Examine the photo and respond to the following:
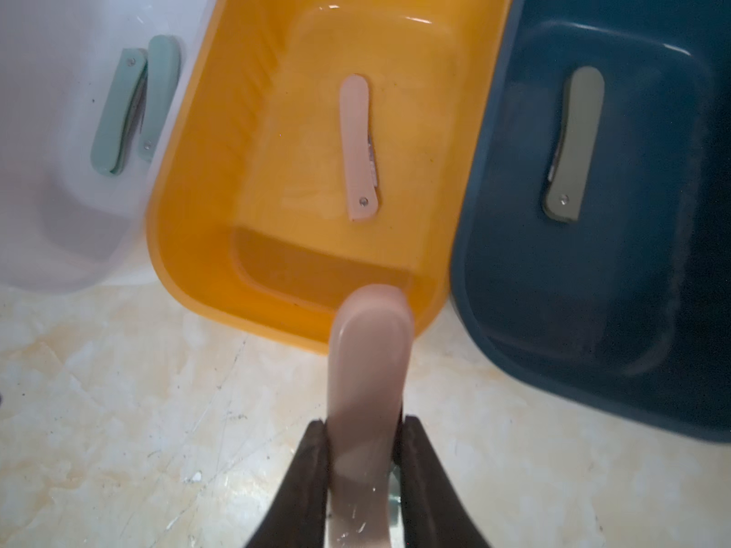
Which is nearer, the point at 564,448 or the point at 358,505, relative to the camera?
the point at 358,505

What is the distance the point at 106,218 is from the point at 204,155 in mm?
117

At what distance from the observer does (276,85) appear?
0.235 metres

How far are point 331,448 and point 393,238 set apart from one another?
0.494 feet

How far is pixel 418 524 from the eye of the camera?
0.065 metres

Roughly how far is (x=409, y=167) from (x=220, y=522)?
0.263 m

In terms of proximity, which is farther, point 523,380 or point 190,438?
point 190,438

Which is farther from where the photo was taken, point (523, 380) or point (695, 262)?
point (695, 262)

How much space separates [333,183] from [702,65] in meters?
0.265

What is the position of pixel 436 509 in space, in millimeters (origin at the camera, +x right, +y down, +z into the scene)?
(14, 44, 63)

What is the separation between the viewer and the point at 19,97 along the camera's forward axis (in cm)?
21.4

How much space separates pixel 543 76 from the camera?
0.226 m

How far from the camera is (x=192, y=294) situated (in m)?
0.161

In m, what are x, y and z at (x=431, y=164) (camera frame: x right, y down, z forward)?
(0.047, -0.074, 0.224)

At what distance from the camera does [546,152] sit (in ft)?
0.720

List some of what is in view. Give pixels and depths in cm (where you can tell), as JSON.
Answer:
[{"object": "dark teal box", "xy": [512, 341]}, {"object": "peach knife", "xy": [369, 360], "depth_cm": 8.8}, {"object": "yellow box", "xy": [204, 198], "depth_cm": 19.6}, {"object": "sage knife", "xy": [571, 147], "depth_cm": 21.1}]

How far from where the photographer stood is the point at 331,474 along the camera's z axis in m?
0.090

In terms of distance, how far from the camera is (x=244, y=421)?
213mm
